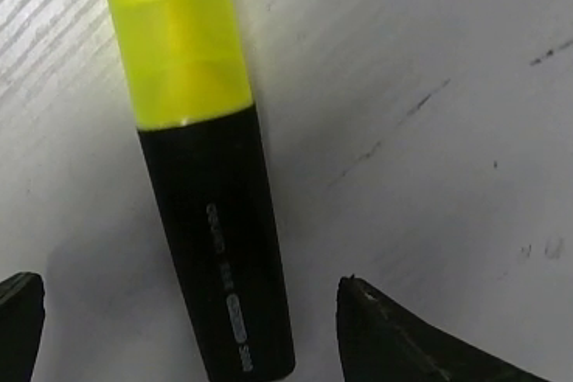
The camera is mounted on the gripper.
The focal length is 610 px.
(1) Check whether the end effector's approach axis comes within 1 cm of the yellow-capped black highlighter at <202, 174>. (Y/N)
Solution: N
